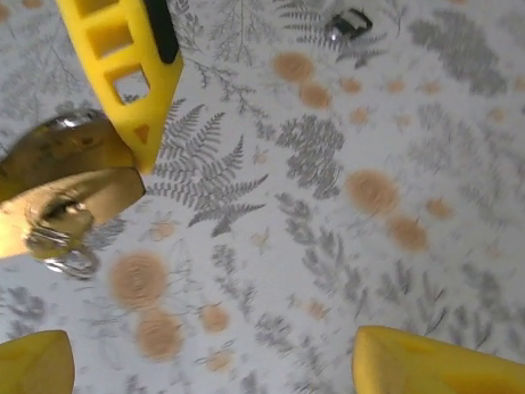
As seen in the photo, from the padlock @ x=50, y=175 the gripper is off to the right.
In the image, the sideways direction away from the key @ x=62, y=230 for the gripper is right.
